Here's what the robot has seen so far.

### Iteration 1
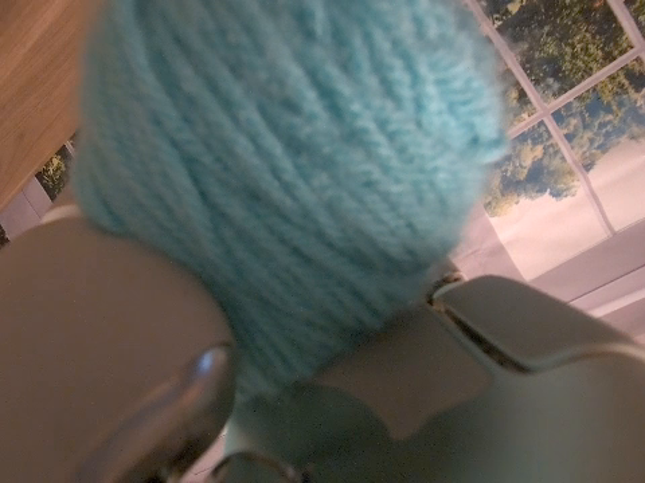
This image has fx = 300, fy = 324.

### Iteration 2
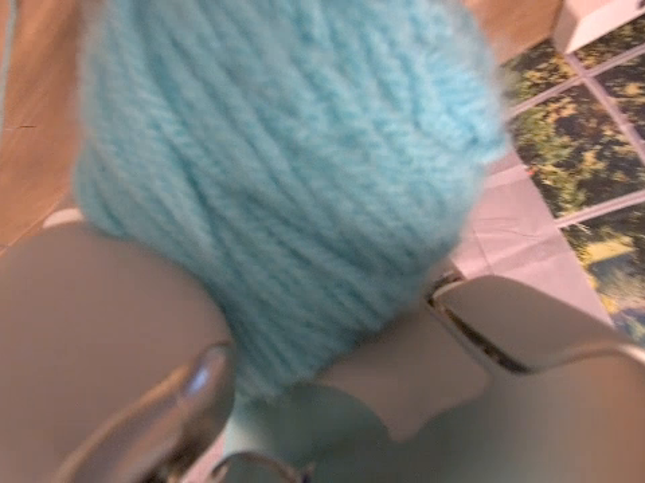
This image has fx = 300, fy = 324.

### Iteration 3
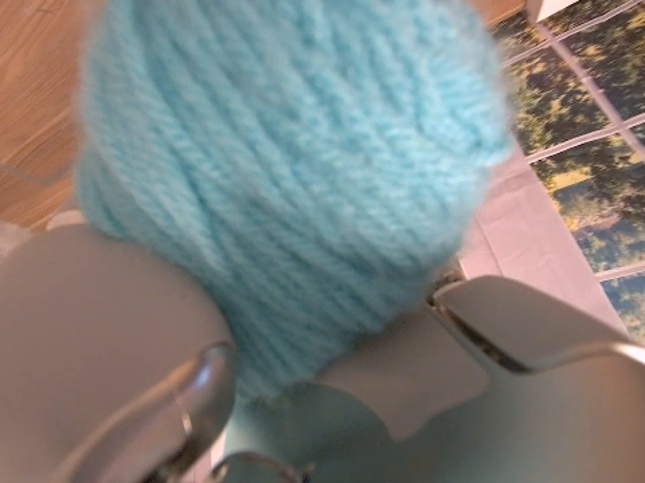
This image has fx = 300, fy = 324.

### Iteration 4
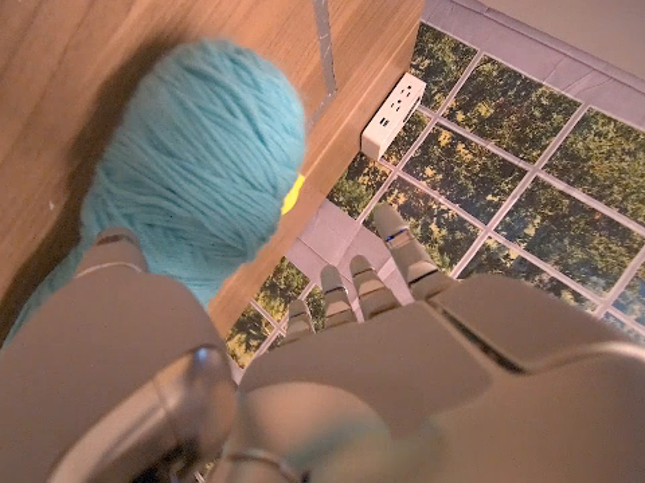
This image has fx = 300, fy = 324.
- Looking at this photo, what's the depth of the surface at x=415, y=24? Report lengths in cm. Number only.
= 49.0
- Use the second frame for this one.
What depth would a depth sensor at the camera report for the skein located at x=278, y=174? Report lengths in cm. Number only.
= 6.2
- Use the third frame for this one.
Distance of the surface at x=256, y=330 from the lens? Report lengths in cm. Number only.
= 6.7
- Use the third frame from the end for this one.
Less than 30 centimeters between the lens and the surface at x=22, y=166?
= no
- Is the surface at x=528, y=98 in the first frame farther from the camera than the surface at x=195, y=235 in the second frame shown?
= yes
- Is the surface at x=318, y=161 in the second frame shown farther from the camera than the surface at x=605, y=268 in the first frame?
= no
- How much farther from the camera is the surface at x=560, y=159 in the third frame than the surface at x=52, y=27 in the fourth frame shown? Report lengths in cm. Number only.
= 40.4
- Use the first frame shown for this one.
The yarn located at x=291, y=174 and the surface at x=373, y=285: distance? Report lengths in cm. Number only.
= 2.9
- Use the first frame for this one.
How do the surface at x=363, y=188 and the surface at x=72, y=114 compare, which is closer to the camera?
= surface at x=363, y=188
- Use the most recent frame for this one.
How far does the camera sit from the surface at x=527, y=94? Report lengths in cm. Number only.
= 62.2
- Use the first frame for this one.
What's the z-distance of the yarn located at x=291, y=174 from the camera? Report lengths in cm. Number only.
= 6.1
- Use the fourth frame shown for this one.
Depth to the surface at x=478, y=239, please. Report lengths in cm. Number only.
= 58.4
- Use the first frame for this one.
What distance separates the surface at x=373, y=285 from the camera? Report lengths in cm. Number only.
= 6.8
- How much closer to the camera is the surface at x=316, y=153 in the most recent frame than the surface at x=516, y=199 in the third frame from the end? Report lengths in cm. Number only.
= 6.9
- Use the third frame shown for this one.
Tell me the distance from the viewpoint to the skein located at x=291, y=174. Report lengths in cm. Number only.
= 6.2
